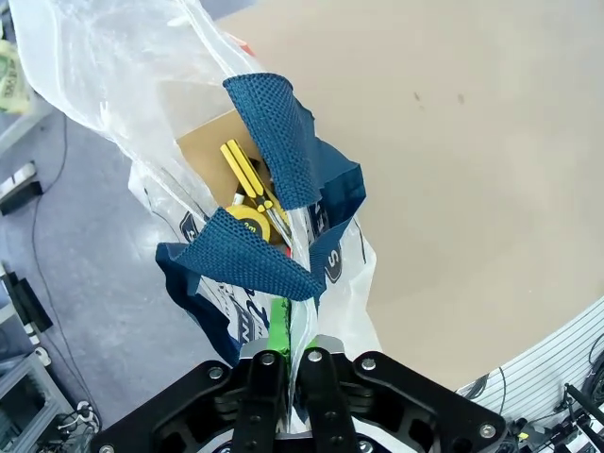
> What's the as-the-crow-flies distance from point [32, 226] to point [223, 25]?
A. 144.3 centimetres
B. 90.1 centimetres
A.
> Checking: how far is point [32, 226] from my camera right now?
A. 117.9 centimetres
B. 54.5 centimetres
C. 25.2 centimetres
A.
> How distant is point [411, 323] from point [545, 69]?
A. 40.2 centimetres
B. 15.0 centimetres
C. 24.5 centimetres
A.
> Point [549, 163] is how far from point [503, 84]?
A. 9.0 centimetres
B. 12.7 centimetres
B.
